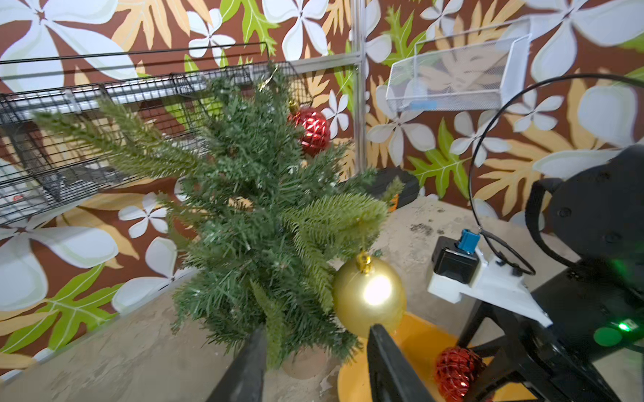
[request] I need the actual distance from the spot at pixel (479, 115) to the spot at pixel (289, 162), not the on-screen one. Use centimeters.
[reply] Roughly 62.5 cm in a straight line.
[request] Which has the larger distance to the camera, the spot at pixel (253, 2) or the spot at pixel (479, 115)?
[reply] The spot at pixel (479, 115).
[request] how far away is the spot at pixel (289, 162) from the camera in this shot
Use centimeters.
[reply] 24.2 cm from the camera.
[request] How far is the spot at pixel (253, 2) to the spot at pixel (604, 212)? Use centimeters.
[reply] I'd say 66.7 cm.
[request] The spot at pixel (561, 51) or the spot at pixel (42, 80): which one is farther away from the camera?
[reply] The spot at pixel (561, 51) lies farther out.
